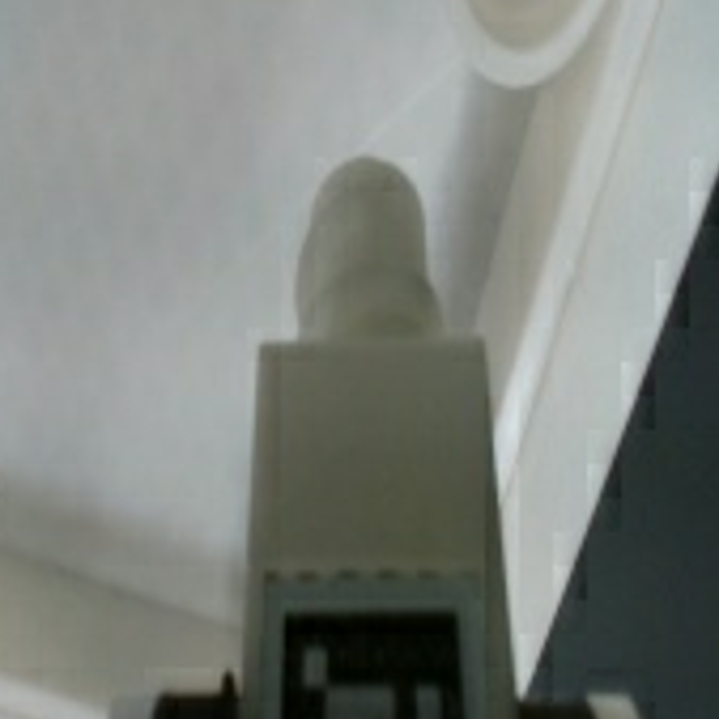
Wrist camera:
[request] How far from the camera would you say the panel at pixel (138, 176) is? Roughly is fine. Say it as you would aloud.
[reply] One hundred fifty-seven millimetres.
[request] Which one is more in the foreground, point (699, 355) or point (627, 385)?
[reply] Point (627, 385).
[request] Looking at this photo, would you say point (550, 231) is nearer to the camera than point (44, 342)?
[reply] Yes.
